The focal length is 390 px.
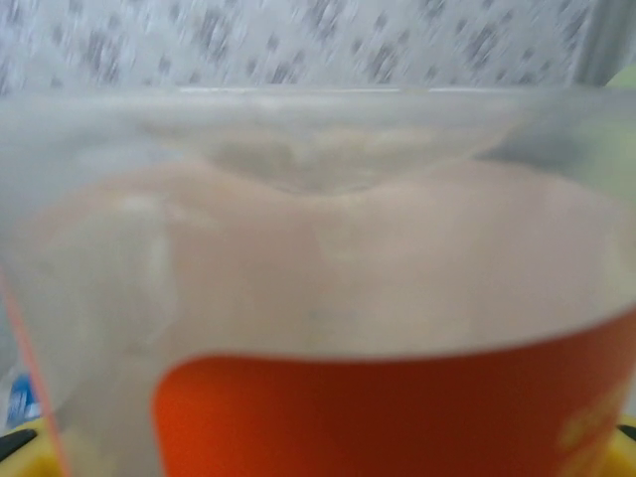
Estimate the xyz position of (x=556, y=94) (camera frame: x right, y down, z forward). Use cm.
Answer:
(28.5, -17.4, 46.3)

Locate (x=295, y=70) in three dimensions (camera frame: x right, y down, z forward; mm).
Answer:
(-26, -187, 427)

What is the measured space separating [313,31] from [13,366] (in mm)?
544

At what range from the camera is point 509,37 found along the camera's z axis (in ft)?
1.426

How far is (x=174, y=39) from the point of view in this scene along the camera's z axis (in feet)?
1.280

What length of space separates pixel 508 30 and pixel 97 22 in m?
0.430

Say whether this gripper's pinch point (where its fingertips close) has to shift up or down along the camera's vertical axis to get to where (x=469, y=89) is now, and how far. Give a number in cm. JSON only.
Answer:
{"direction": "up", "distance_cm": 21.6}

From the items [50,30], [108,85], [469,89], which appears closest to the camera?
[50,30]

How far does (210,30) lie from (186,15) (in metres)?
0.025

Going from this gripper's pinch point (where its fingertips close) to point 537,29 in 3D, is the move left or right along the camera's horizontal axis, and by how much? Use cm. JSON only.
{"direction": "right", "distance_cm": 24.5}

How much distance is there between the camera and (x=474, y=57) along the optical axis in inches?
17.51

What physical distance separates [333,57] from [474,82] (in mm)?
177

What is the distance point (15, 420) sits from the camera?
0.376m

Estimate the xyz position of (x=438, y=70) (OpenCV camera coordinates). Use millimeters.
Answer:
(139, -197, 450)

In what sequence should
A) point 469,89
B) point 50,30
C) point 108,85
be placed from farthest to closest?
point 469,89 → point 108,85 → point 50,30

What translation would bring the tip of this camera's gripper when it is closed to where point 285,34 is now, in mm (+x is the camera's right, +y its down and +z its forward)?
(-36, -249, 309)

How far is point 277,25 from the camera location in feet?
1.297

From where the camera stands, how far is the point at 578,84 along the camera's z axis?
47.6 centimetres

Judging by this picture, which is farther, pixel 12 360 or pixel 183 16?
pixel 12 360

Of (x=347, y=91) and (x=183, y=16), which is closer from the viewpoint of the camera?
(x=183, y=16)

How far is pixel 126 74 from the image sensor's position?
0.406 metres

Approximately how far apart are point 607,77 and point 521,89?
9.3 cm

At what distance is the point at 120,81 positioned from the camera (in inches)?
16.12

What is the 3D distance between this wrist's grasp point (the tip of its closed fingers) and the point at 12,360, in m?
0.576

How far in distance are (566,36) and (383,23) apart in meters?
0.221

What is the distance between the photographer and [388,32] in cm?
41.5
